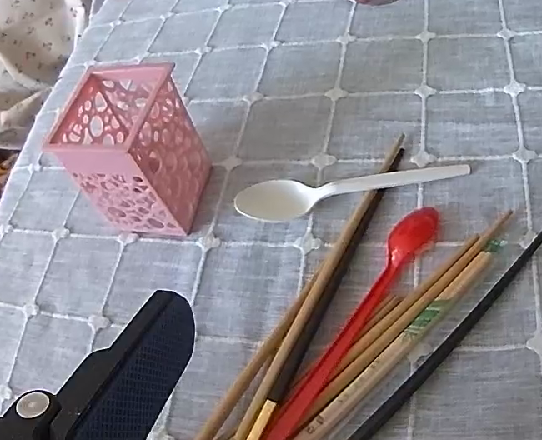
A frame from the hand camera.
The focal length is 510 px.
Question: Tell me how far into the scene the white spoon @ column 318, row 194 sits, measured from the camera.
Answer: 0.341m.

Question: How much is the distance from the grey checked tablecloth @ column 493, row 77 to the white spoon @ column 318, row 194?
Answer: 0.171m.

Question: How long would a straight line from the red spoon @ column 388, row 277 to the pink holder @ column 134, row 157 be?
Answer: 0.166m.

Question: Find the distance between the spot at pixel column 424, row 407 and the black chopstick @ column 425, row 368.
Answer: 0.021m.

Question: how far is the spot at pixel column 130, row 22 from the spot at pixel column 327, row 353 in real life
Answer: 0.451m.

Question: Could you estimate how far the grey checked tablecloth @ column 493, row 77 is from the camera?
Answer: 0.365m.

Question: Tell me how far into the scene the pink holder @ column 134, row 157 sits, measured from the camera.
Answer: 0.297m.

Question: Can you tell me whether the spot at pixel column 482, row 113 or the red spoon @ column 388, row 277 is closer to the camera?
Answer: The red spoon @ column 388, row 277.

